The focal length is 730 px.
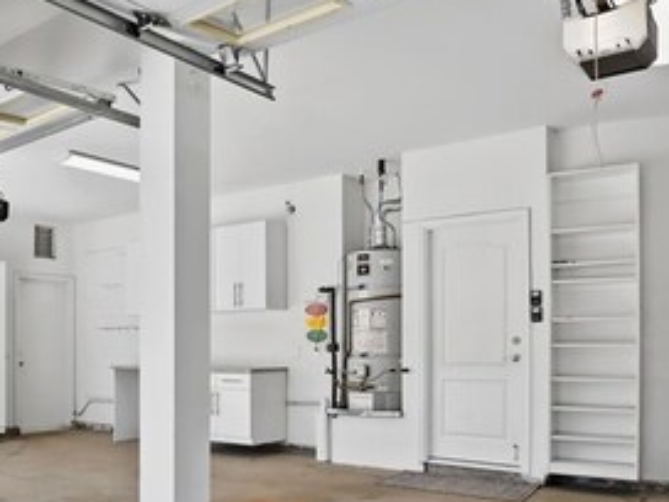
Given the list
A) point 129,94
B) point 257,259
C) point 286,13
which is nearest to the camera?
point 286,13

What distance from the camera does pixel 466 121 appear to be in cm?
603

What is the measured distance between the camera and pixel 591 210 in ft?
20.8

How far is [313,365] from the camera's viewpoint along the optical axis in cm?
749

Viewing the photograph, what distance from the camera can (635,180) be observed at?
612cm

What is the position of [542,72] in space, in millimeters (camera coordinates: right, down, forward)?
(1273, -1093, 5073)

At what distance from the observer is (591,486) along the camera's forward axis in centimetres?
587

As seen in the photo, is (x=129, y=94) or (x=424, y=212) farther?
(x=424, y=212)

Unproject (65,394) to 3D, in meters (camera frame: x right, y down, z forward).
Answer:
(-3.63, 1.92, 9.20)

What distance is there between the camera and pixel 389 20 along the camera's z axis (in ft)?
13.7

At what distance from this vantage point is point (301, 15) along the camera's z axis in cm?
319

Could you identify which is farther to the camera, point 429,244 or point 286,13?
point 429,244

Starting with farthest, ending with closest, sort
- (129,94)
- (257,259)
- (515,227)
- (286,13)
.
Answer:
(257,259) > (515,227) > (129,94) > (286,13)

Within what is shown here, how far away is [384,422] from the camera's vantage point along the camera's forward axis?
263 inches

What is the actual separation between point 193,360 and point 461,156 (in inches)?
158

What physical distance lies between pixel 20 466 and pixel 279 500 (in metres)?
2.81

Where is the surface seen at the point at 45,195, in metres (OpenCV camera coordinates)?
(-3.24, -0.62, 7.89)

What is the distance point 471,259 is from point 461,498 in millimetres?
2068

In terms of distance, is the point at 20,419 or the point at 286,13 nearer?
the point at 286,13

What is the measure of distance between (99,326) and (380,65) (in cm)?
601

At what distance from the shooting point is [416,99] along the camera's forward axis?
5446 mm

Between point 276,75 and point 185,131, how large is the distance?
169 cm

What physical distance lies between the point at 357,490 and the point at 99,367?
4940 millimetres
